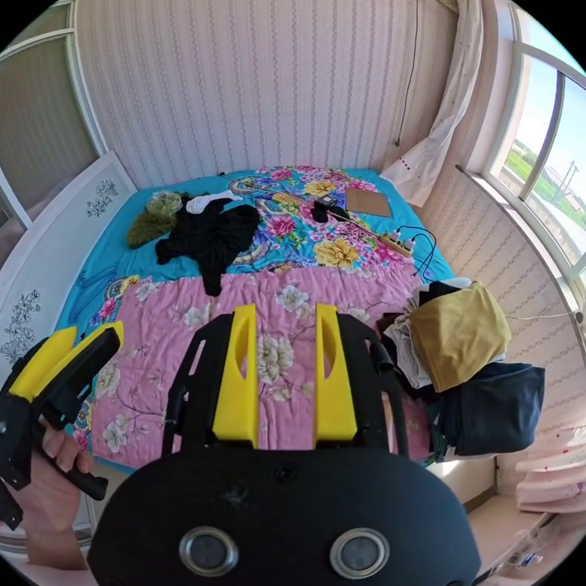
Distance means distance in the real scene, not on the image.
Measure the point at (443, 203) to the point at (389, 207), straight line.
68.9 cm

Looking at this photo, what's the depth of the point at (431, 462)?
46.5 cm

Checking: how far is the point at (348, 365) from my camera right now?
7.9 cm

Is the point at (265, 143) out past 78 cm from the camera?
Yes

